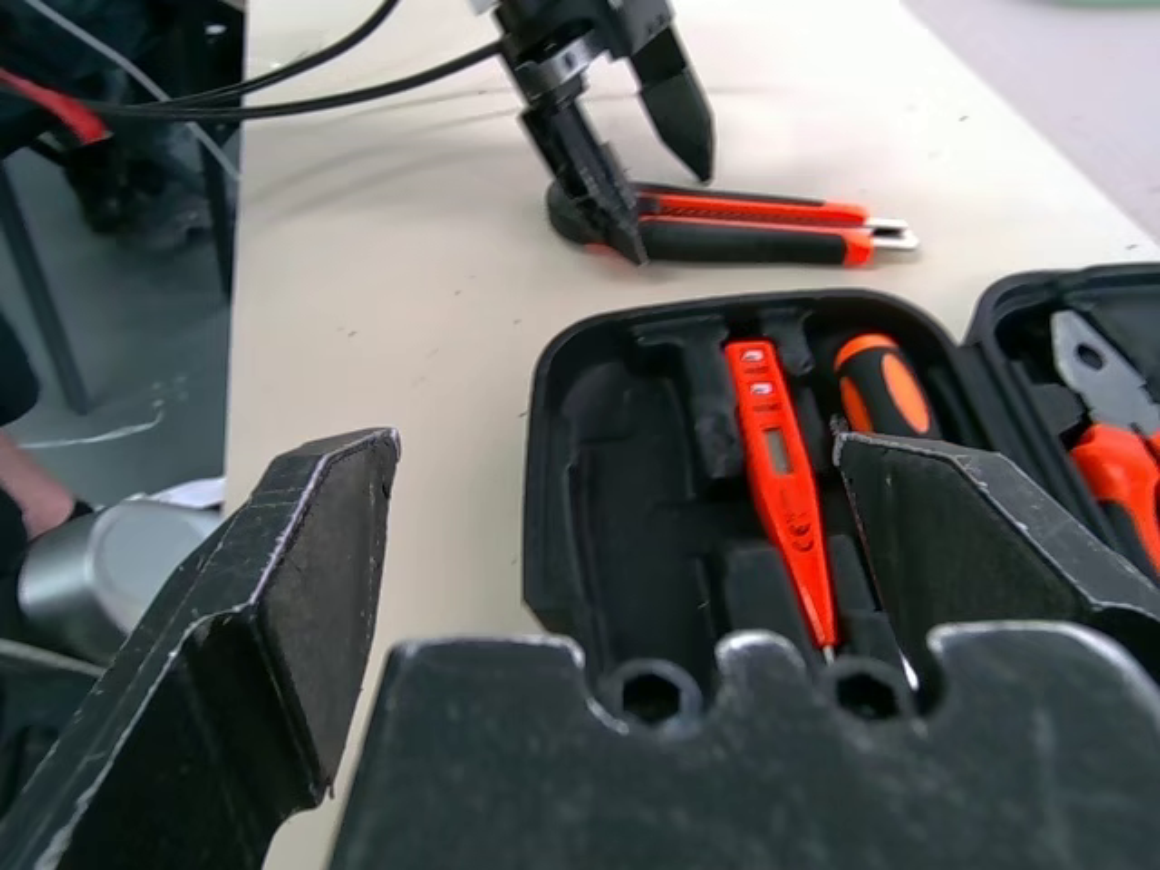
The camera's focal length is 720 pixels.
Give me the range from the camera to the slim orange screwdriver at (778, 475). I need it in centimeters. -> Approximately 21.8 centimeters
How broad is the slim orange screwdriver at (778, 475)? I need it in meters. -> Approximately 0.019 meters
